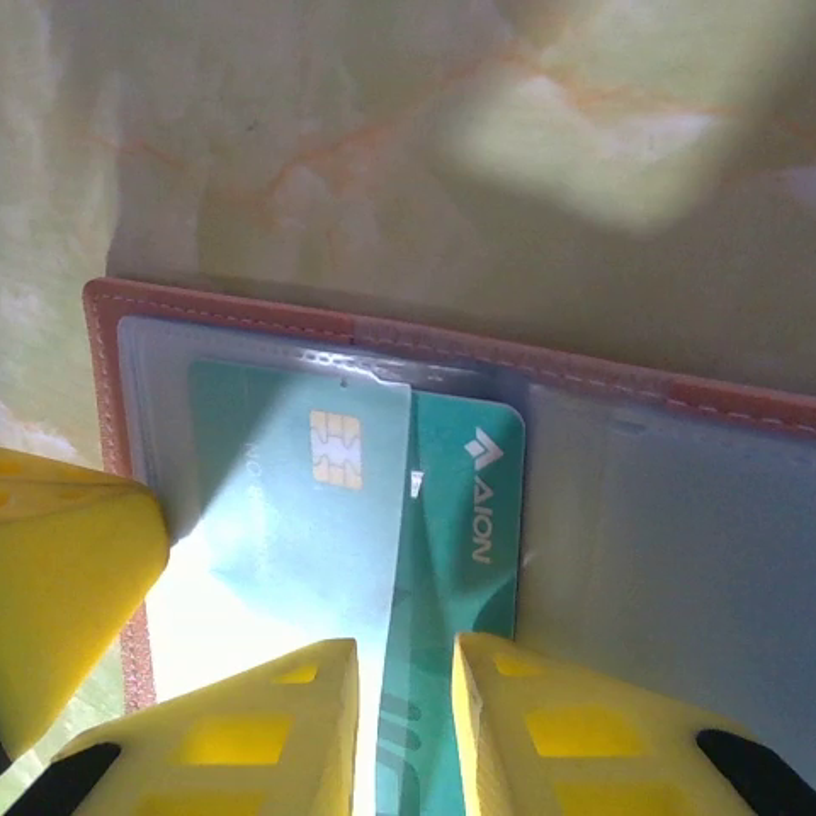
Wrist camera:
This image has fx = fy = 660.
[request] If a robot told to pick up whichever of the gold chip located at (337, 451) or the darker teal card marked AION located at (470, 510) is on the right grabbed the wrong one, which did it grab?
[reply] The gold chip.
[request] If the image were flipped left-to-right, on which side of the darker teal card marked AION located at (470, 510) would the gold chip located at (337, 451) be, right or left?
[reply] Right.
